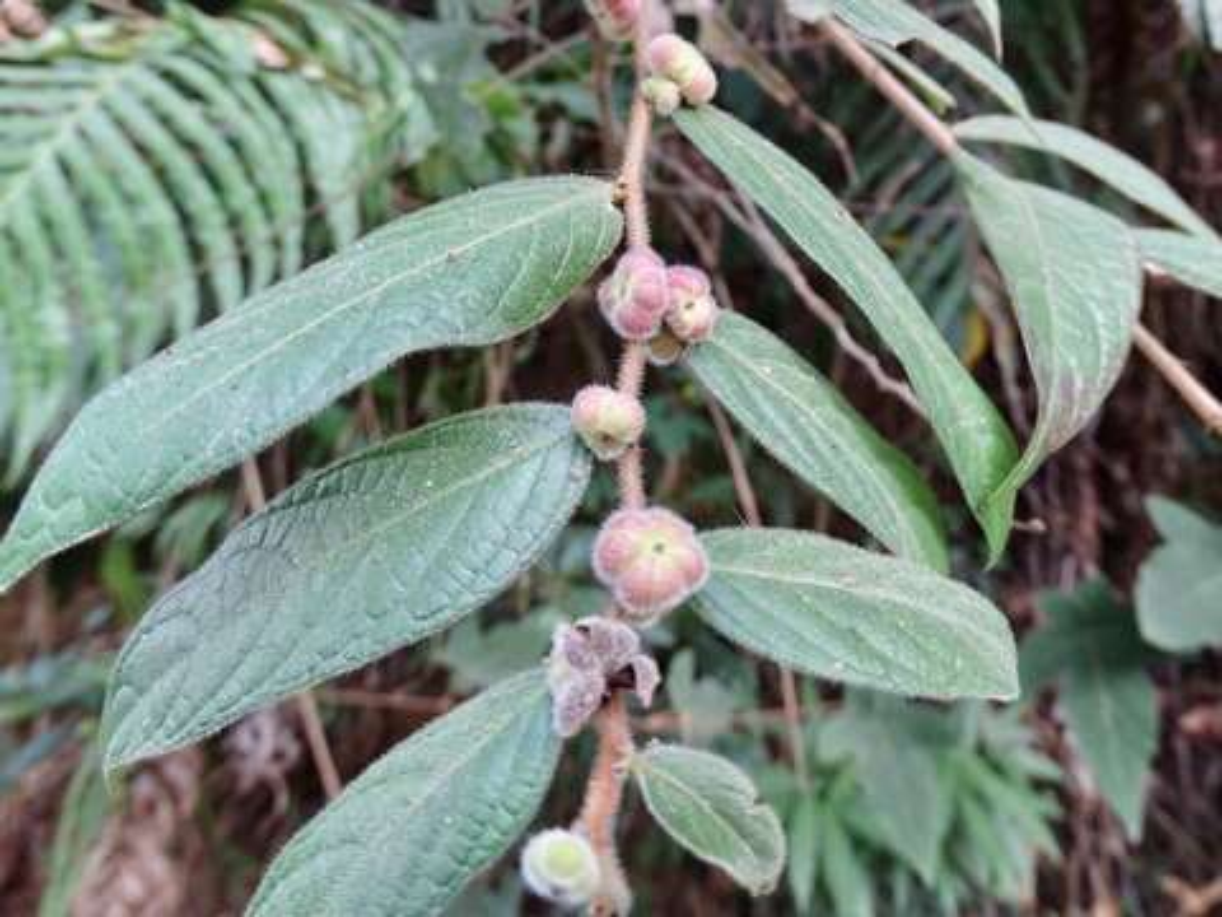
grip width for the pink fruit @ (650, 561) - 1.0 cm
